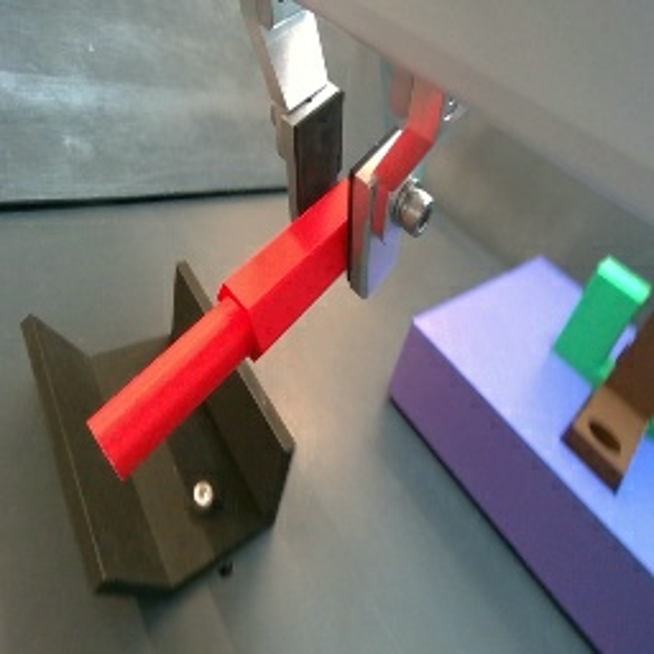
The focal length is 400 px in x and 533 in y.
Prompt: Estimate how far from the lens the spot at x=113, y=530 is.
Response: About 15.7 centimetres.

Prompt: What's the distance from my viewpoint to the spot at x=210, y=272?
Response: About 33.1 centimetres from the camera.

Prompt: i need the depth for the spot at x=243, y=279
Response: About 12.2 centimetres.

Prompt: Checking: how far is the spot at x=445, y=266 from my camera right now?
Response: Depth: 46.6 centimetres.

